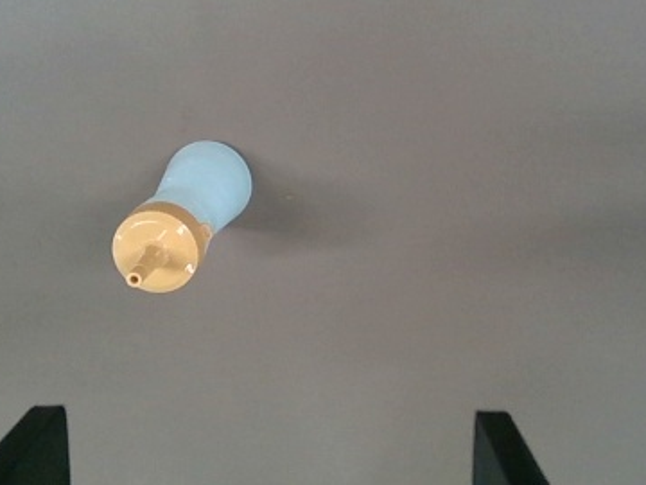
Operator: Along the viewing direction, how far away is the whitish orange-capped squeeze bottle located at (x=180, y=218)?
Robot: 415 millimetres
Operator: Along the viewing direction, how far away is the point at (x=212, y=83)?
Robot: 540 millimetres
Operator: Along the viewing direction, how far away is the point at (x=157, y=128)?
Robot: 555 millimetres
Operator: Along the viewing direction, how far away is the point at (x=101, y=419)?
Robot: 655 millimetres
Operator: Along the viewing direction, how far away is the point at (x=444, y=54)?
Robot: 524 millimetres
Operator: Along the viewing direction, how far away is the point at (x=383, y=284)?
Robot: 595 millimetres
